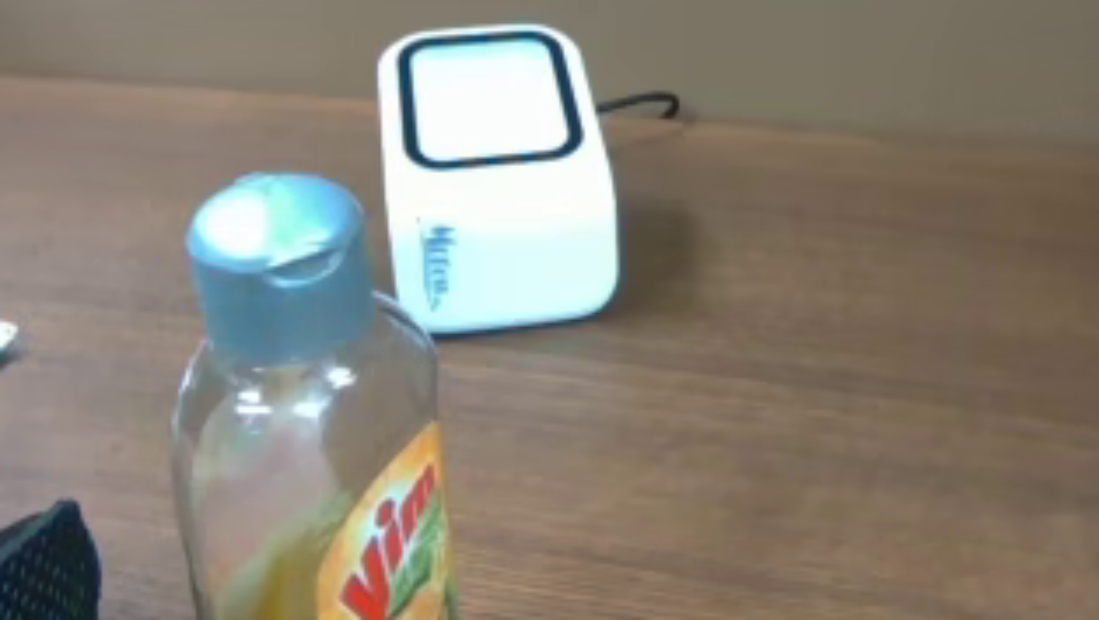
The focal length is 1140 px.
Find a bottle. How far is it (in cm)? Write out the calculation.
Pixel: (309, 460)
Opposite edges: (176, 502), (444, 471)
Apparent size = sqrt((444 - 176)^2 + (502 - 471)^2) = 270 px
True size: about 5.0 cm
Depth = focal length * true size / apparent size = 1140 * 5.0 / 270 = 21.1 cm
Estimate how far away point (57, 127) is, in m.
0.640
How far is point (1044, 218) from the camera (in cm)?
53.7
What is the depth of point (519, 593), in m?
0.333
